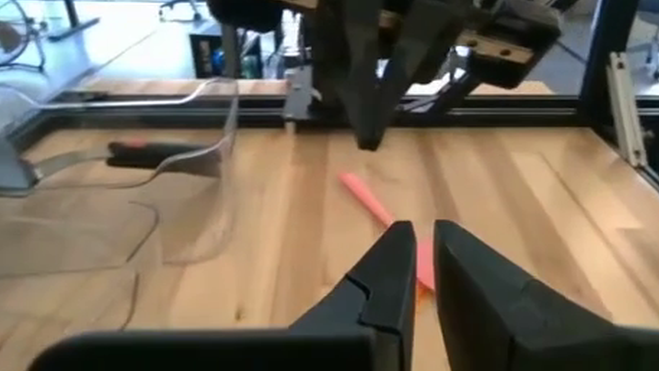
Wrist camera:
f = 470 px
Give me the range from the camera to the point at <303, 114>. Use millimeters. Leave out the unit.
622
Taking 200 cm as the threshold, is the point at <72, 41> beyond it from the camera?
yes
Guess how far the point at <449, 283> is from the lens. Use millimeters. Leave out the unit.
85
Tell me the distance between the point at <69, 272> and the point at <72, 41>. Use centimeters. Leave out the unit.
402.8
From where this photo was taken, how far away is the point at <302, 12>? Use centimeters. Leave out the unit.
25.3
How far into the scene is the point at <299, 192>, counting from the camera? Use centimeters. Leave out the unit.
49.7
